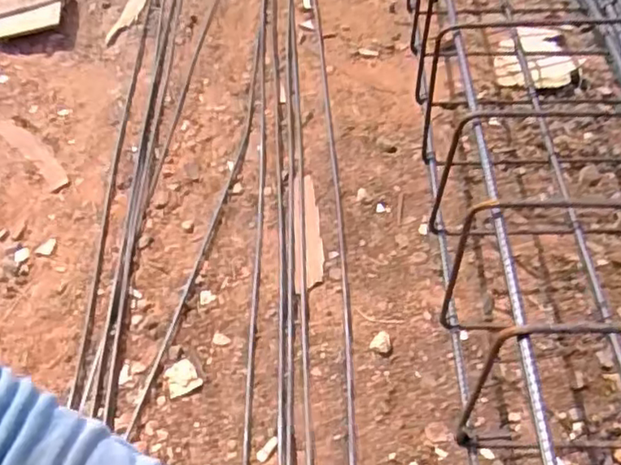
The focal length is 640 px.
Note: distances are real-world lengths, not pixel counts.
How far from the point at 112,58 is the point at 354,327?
78.8cm

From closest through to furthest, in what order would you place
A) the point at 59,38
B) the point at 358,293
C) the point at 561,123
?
the point at 358,293 < the point at 561,123 < the point at 59,38

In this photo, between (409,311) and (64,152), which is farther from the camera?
(64,152)

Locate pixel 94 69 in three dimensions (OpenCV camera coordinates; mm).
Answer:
(-439, -330, 1284)

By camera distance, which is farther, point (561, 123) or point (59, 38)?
point (59, 38)

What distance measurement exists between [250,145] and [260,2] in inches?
19.36

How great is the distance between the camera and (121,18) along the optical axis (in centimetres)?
133.8

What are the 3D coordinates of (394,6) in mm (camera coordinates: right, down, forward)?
(189, -511, 1437)

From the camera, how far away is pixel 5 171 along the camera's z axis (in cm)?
108.9

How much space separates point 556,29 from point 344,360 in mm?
918

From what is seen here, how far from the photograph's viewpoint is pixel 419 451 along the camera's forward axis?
0.775 m

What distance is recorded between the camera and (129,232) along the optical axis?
99.5cm

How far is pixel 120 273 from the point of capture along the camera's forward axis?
3.109 feet

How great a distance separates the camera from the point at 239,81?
125.6 cm

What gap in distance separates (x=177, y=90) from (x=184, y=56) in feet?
0.381

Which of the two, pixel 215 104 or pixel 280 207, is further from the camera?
pixel 215 104

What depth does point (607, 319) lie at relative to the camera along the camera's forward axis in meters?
0.886

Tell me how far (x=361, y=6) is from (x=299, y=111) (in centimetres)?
41.4

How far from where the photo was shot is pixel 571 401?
80.5 centimetres

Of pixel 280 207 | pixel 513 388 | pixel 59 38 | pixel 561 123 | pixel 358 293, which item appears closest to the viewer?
pixel 513 388

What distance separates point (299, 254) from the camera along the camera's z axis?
979mm

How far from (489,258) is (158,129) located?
617mm

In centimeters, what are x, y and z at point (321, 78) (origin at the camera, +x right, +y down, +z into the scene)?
(2.3, -31.1, 128.1)
